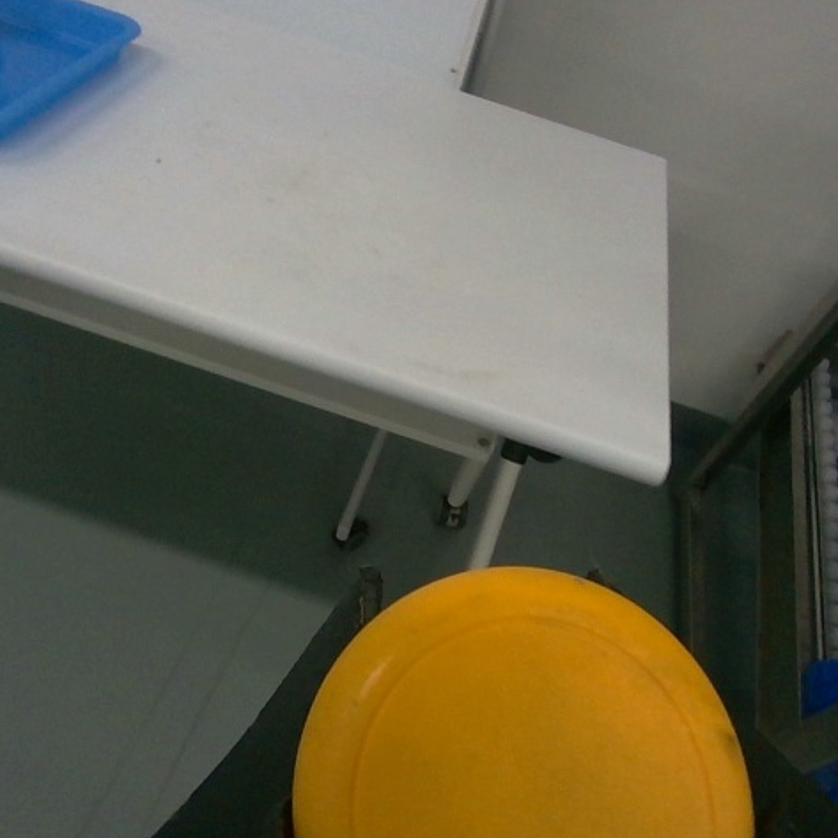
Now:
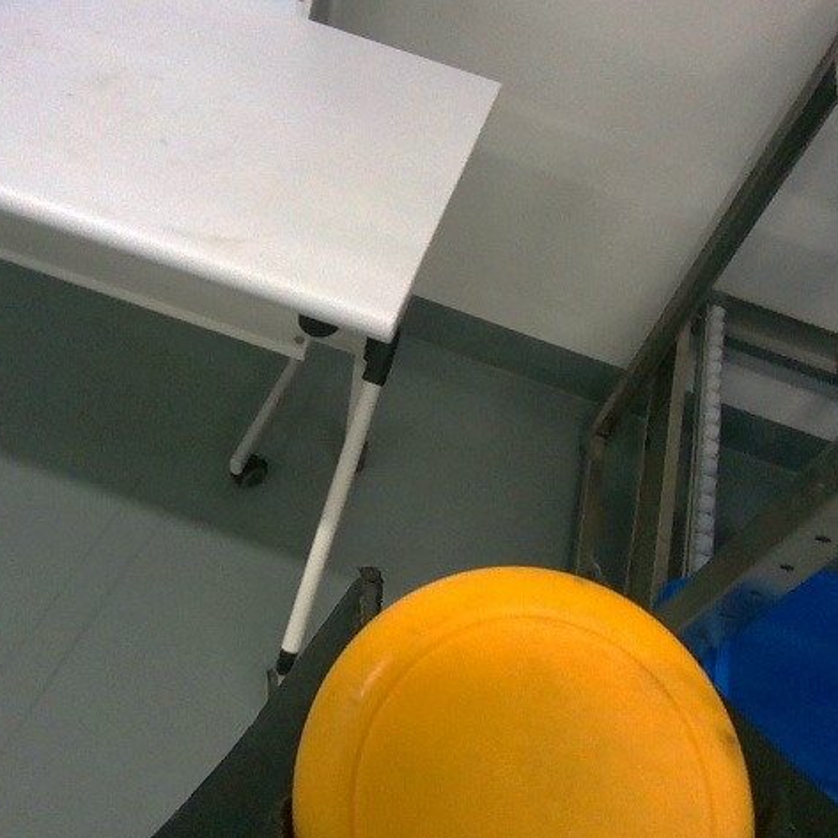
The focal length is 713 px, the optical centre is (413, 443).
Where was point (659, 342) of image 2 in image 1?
[772, 401]
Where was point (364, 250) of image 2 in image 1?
[609, 377]
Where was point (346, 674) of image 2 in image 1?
on the gripper
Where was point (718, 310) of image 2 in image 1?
[824, 363]
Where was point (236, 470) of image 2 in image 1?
[342, 536]
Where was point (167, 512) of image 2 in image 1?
[271, 581]
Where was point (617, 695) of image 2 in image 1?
on the gripper
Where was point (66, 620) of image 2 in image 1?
[183, 705]
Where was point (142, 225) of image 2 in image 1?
[389, 361]
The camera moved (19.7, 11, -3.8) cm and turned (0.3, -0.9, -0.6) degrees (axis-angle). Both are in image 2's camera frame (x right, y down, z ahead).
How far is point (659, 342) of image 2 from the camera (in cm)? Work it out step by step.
Match in image 1: (772, 401)
Lens distortion: small
Corrected for the turn = (772, 401) rotated by (-0.3, 0.9, 0.6) degrees = (786, 408)
Disparity in x = 786 - 659 = 127 px
Pixels from centre = 786 - 413 = 373 px
Depth = (focal length * move right - pixels from centre * move ahead) / disparity = (713 * 19.7 - 373 * (-3.8)) / 127 = (14046.1 - (-1417.4)) / 127 = 15463.5 / 127 = 121.8 cm
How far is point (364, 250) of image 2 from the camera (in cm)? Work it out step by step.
Match in image 1: (609, 377)
Lens distortion: small
Corrected for the turn = (609, 377) rotated by (-0.3, 0.9, 0.6) degrees = (622, 383)
Disparity in x = 622 - 364 = 258 px
Pixels from centre = 622 - 413 = 209 px
Depth = (focal length * move right - pixels from centre * move ahead) / disparity = (713 * 19.7 - 209 * (-3.8)) / 258 = (14046.1 - (-794.2)) / 258 = 14840.3 / 258 = 57.5 cm
